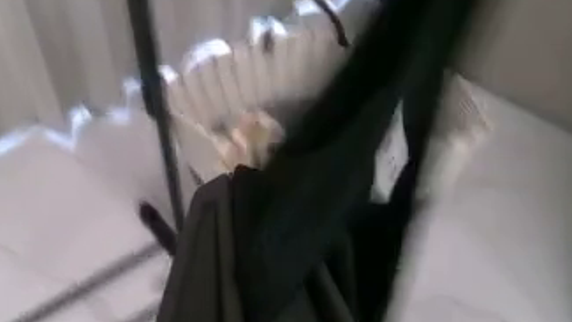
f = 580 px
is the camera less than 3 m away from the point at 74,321 yes
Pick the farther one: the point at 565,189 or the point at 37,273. the point at 565,189
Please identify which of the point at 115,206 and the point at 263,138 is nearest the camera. the point at 263,138
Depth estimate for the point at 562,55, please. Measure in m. approx. 1.60 m
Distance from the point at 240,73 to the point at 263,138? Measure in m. approx. 0.30 m
